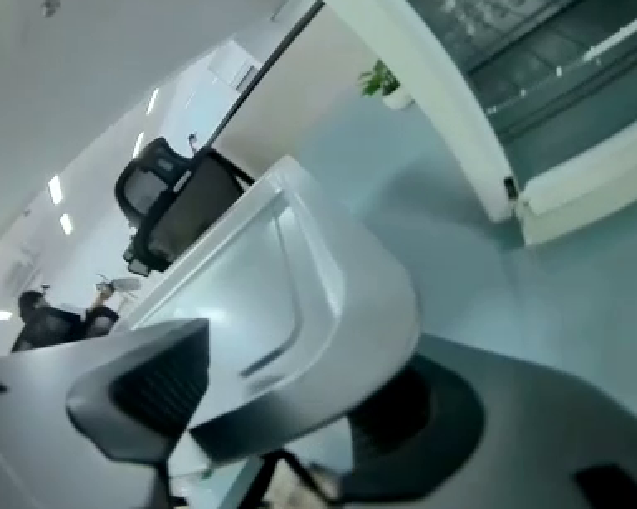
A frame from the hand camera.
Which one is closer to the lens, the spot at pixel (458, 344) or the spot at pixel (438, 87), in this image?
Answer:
The spot at pixel (438, 87)
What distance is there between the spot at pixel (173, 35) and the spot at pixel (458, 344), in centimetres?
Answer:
436.4cm
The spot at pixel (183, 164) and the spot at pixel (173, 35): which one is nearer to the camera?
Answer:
The spot at pixel (183, 164)
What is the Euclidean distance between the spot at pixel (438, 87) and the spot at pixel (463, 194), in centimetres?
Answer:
16.4cm
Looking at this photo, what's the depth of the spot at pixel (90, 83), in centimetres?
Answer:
160.9cm
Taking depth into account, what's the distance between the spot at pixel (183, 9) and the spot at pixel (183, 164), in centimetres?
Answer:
399.5cm
